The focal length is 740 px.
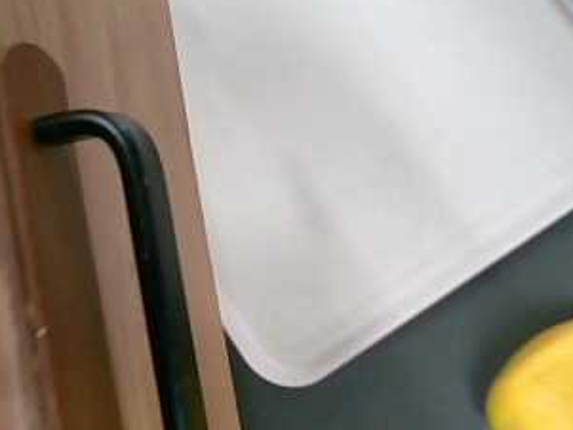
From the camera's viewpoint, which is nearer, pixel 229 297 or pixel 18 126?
pixel 18 126

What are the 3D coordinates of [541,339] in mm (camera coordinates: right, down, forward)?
(129, 63, 377)

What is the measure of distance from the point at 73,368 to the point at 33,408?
0.053 ft

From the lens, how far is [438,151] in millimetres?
413

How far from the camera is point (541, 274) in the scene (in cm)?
40.1

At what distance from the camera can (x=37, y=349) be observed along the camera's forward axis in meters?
0.174

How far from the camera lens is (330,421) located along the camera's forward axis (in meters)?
0.448

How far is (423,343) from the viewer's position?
425 mm

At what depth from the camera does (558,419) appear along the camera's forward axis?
1.198 feet

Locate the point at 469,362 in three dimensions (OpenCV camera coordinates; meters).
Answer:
(0.102, 0.083, 0.418)

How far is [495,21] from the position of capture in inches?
15.70

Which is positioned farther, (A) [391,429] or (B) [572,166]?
(A) [391,429]

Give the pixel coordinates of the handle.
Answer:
(160, 318)

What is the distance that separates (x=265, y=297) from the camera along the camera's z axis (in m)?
0.454

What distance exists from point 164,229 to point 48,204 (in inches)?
1.37

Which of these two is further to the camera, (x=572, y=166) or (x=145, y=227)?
(x=572, y=166)

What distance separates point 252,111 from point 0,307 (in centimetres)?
29.4

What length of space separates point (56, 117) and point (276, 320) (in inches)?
11.11
